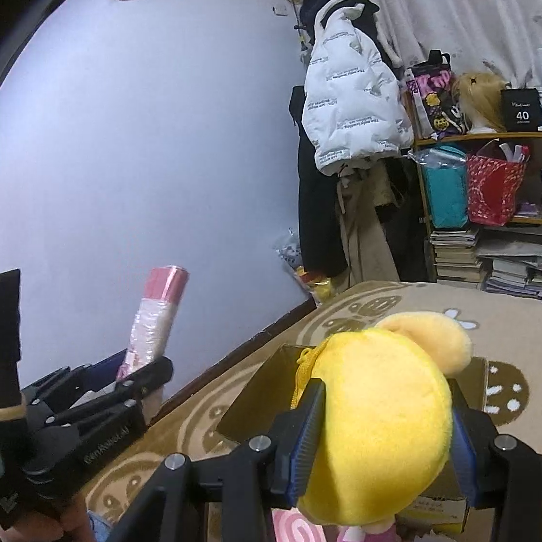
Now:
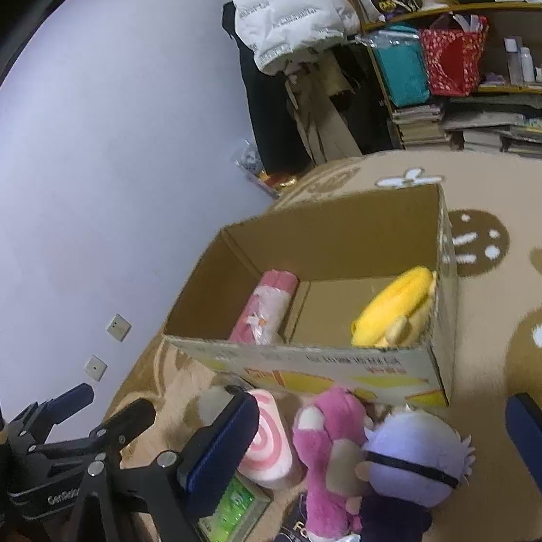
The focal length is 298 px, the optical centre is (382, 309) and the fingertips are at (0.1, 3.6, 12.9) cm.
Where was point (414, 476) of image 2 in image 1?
out of view
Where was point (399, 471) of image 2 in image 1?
out of view
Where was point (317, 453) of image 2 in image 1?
out of view
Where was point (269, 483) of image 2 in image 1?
out of view
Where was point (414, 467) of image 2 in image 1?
out of view
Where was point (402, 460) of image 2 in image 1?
out of view
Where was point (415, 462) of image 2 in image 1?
out of view
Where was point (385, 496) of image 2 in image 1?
out of view
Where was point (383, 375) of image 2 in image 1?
[423, 511]
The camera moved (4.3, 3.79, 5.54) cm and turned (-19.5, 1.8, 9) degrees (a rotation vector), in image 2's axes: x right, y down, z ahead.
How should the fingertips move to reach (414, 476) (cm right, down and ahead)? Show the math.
In image 1: out of view, so can't triangulate
Depth ≈ 16.0 cm
Right of the camera ≈ 1.9 cm
Down from the camera ≈ 10.1 cm
From the fingertips = (right, down, depth) - fingertips = (1.9, 10.1, 16.0) - (0.1, 3.6, 12.9) = (1.8, 6.5, 3.1) cm
Between the fingers? no
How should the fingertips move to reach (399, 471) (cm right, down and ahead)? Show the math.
In image 1: out of view, so can't triangulate
Depth ≈ 16.3 cm
Right of the camera ≈ 1.0 cm
Down from the camera ≈ 9.9 cm
From the fingertips = (right, down, depth) - fingertips = (1.0, 9.9, 16.3) - (0.1, 3.6, 12.9) = (0.9, 6.3, 3.4) cm
Between the fingers? no
